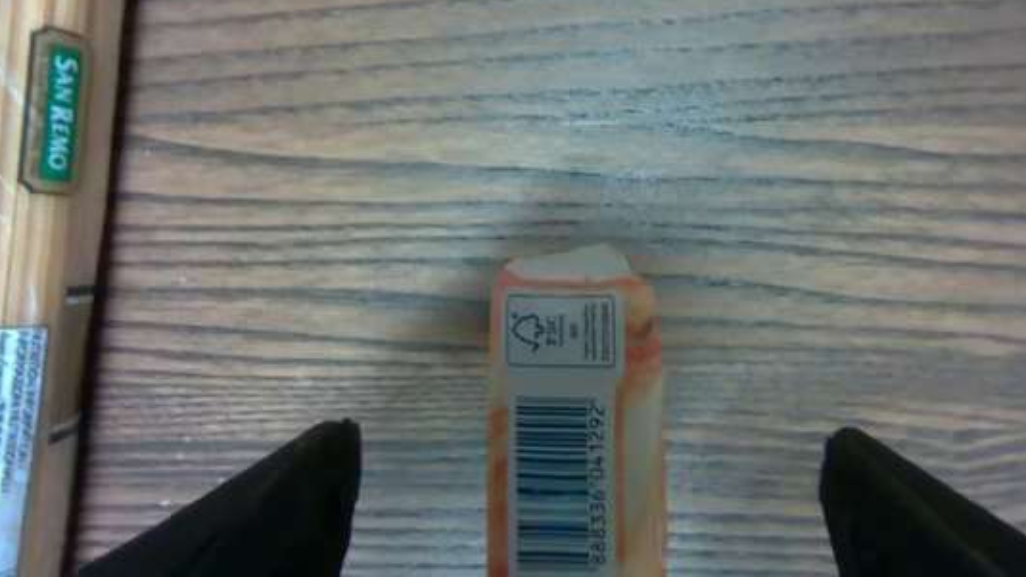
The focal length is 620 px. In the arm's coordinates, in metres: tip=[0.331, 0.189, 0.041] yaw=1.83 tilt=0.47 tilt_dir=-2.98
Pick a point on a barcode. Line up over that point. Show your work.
Barcode: pixel (555, 420)
Where the gripper would land: (593, 457)
Gap right in the image: about -0.006 m
Gap up in the image: about 0.007 m
Image right, in the arm's axes = (cos(yaw), sin(yaw)) = (cos(1.83), sin(1.83)) = (-0.256, 0.967)
Image up, in the arm's axes = (-sin(yaw), cos(yaw)) = (-0.967, -0.256)
Move = gap right * image right + gap up * image up = -0.006 * (-0.256, 0.967) + 0.007 * (-0.967, -0.256) = (-0.005, -0.008) m
Target = tip + move = (0.331, 0.189) + (-0.005, -0.008) = (0.326, 0.181) m
Length of the move = sqrt((-0.005)^2 + (-0.008)^2) = 0.009 m
Already lined up (within 0.02 m)? 0.009 < 0.02, so yes
